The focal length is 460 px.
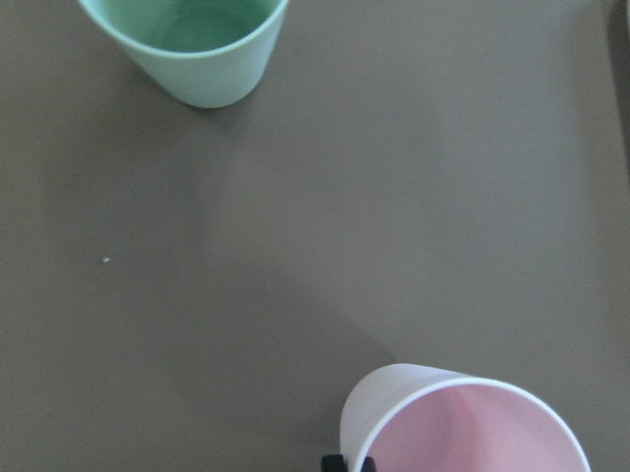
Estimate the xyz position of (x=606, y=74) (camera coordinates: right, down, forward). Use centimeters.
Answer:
(16.7, -9.4, 26.0)

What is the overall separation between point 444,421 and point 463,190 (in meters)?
0.12

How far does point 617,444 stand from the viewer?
250 mm

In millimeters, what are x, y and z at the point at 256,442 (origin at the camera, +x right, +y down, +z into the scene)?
(-30, 102, 229)

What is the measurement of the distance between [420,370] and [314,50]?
170 mm

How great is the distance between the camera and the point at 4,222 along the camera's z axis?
22.0 cm

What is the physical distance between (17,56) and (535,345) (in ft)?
1.00

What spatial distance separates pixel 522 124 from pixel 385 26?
92 mm

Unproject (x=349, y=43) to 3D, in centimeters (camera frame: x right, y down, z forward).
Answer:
(1.8, -10.4, 24.4)

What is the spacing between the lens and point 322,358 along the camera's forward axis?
235mm

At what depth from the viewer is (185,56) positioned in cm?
16.2

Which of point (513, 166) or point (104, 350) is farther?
point (513, 166)

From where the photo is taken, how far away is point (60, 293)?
22.2 cm

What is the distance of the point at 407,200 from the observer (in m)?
0.24

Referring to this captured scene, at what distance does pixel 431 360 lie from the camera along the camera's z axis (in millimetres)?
241

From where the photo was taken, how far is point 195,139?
232 millimetres

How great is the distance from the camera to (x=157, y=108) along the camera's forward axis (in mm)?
230

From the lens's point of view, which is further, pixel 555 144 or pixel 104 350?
pixel 555 144

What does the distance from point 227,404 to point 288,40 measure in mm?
189

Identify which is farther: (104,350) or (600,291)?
(600,291)

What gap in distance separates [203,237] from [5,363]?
110mm
